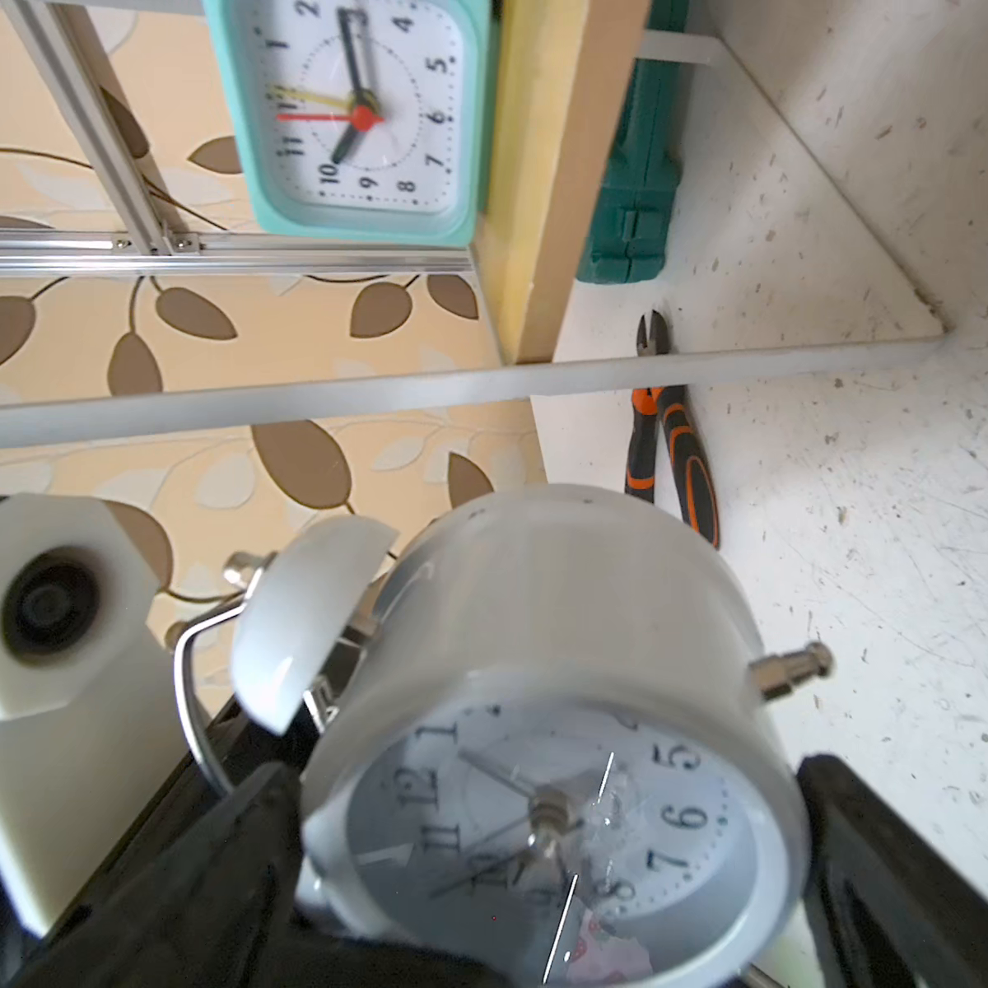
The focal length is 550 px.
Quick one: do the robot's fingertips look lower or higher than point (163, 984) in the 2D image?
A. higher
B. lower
A.
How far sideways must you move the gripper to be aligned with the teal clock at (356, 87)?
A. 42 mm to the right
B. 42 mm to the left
B.
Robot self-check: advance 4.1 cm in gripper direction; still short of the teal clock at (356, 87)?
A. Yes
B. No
A.
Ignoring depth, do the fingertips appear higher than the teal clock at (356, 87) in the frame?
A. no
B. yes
A.
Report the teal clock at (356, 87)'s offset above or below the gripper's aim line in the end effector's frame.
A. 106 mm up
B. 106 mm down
A.
